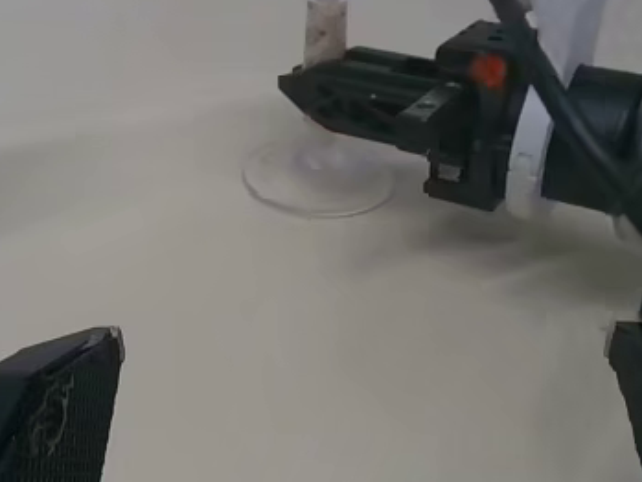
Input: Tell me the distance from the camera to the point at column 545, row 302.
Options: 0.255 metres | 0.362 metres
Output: 0.255 metres
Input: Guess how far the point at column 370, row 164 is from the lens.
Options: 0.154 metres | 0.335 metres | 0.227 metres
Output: 0.335 metres
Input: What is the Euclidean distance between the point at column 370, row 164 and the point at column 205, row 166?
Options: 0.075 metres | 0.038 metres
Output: 0.075 metres
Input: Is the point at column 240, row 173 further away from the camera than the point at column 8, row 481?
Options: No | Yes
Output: Yes
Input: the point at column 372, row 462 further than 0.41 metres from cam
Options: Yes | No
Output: No
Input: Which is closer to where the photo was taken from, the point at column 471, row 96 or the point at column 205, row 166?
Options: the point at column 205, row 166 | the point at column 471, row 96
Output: the point at column 471, row 96
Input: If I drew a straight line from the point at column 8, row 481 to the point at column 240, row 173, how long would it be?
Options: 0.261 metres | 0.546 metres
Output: 0.261 metres
